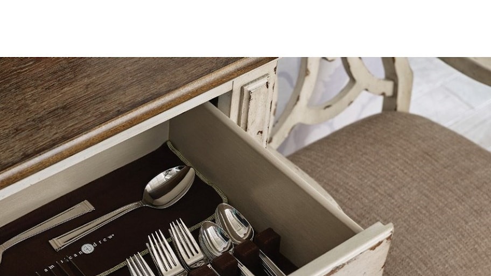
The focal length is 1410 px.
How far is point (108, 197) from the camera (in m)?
2.007
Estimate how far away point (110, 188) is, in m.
2.019
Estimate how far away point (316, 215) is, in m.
1.843
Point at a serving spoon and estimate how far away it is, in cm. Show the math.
Pixel: (151, 198)
Endpoints: (53, 246), (194, 172)
Apparent span = sqrt((194 - 53)**2 + (246 - 172)**2) = 159 px
Actual span ~ 22.6 cm
Depth = focal length * actual span / apparent span = 1410 * 22.6 / 159 = 200.4 cm
